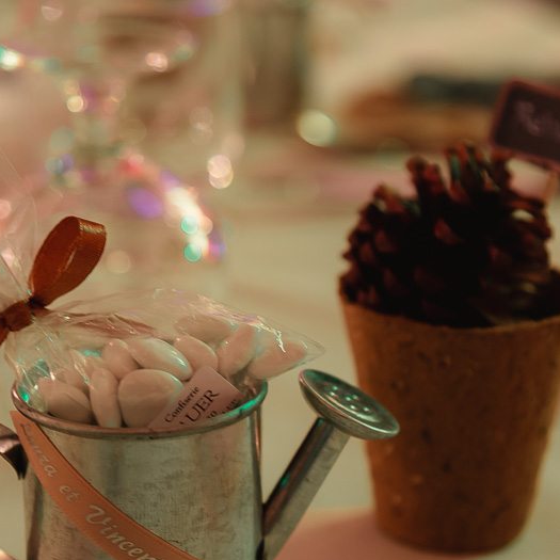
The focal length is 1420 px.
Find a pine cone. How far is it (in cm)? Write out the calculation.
Position in the image: (452, 246)
Edge pixels: (345, 254), (544, 246)
Span in the image = sqrt((544 - 345)^2 + (254 - 246)^2) = 199 px
True span ≈ 5.1 cm
Depth = focal length * true span / span in the image = 1420 * 5.1 / 199 = 36.4 cm
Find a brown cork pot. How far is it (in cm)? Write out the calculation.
Position in the image: (461, 420)
Edge pixels: (436, 549), (557, 272)
Span in the image = sqrt((557 - 436)^2 + (549 - 272)^2) = 302 px
True span ≈ 7.9 cm
Depth = focal length * true span / span in the image = 1420 * 7.9 / 302 = 37.1 cm
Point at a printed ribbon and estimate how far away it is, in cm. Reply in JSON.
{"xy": [139, 540], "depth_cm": 31.5}
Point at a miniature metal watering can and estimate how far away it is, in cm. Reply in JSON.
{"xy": [145, 537], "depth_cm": 31.5}
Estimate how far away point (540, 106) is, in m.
0.40
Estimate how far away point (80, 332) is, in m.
0.33
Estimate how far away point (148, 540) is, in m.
0.32
